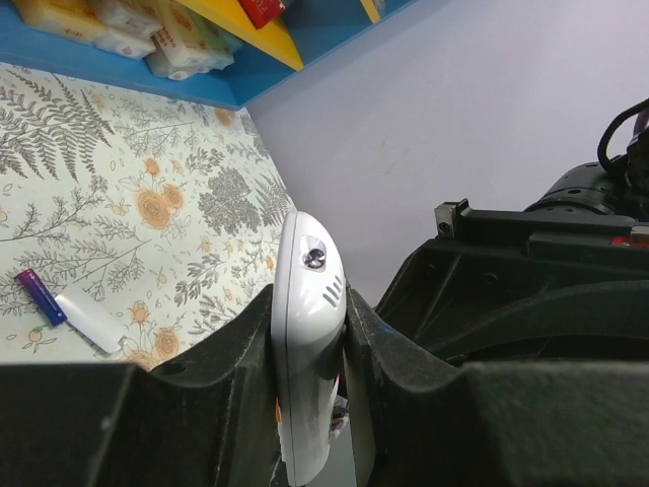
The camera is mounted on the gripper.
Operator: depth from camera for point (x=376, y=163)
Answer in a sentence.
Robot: From the lens, point (x=376, y=163) is about 75.5cm away.
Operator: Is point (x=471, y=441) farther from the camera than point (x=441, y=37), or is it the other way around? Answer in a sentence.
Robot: Comparing point (x=441, y=37) and point (x=471, y=441), the more distant object is point (x=441, y=37).
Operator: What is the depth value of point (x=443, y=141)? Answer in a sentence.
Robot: The z-distance from the camera to point (x=443, y=141) is 71.3cm.
